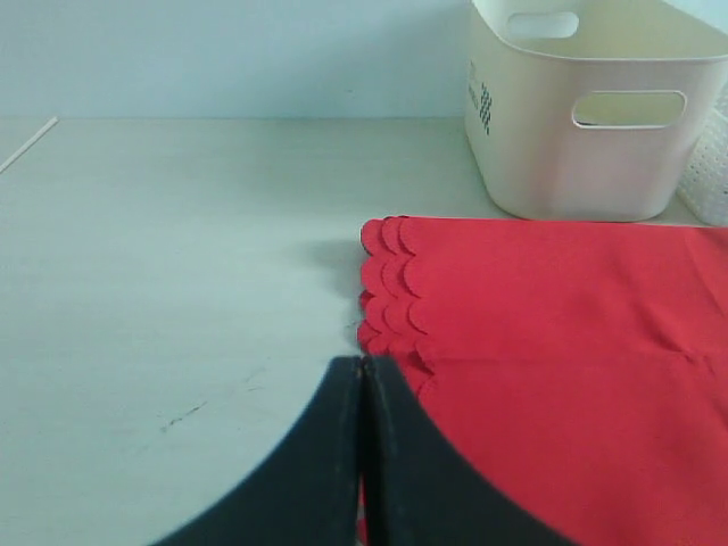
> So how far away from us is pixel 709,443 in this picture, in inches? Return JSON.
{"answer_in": 11.8}
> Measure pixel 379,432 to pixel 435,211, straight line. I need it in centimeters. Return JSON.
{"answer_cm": 41.9}
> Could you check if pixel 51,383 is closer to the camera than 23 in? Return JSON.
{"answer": true}
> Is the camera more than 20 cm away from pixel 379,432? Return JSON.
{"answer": false}
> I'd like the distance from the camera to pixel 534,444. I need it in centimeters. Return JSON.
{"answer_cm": 29.8}
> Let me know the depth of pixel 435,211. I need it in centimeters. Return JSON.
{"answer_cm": 49.6}
